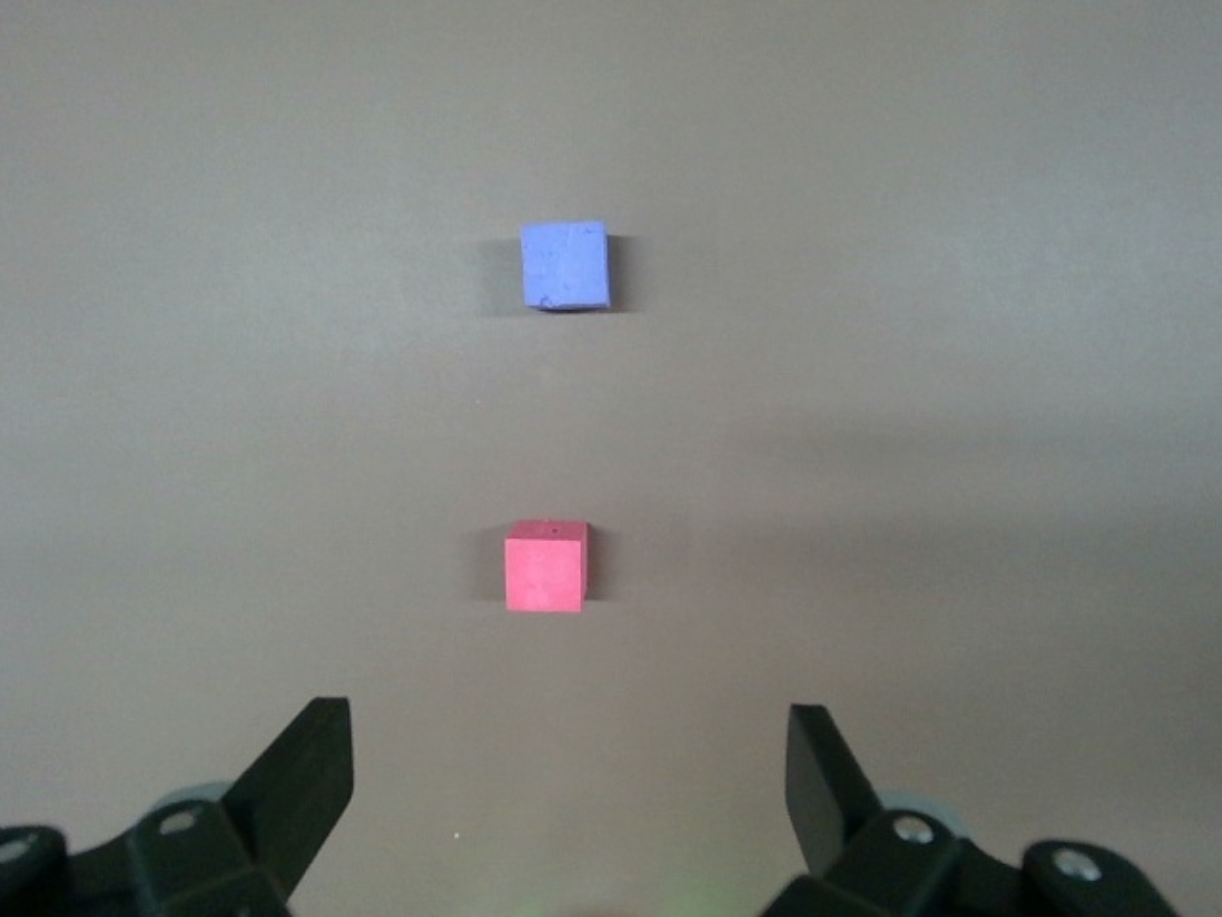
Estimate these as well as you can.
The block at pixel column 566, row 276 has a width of six centimetres.
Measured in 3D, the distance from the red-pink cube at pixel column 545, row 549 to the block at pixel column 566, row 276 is twenty-one centimetres.
